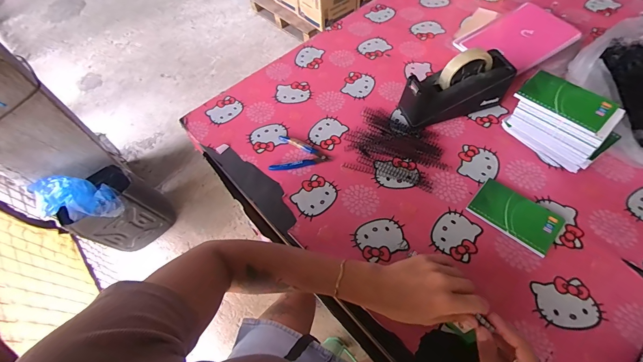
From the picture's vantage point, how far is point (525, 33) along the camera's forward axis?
75.1 cm

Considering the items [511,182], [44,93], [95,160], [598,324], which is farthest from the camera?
[95,160]

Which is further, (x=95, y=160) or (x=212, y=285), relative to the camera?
(x=95, y=160)

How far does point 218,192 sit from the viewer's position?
1676mm

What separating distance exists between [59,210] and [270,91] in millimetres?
1062

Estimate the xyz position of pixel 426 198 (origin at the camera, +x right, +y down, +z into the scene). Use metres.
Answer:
(0.190, 0.031, 0.572)

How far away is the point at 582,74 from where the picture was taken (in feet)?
2.030

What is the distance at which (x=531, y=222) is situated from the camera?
52.2 centimetres

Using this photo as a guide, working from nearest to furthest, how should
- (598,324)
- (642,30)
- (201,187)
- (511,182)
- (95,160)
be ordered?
(598,324)
(511,182)
(642,30)
(95,160)
(201,187)

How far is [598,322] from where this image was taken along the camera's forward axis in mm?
451

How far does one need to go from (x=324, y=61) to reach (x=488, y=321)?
0.667m

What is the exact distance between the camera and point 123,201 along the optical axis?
128.8cm

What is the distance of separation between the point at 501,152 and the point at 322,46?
1.673ft

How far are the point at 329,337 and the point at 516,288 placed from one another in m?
0.965

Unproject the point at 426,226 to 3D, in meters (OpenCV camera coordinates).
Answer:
(0.181, 0.078, 0.543)

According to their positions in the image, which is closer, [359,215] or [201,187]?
[359,215]

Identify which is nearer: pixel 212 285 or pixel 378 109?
pixel 212 285

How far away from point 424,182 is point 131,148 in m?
1.905

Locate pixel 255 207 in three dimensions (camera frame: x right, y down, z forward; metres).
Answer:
(-0.122, 0.050, 0.586)

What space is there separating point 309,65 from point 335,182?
363 millimetres

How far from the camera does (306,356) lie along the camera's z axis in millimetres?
618

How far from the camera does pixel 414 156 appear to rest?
2.032ft

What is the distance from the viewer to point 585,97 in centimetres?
52.2
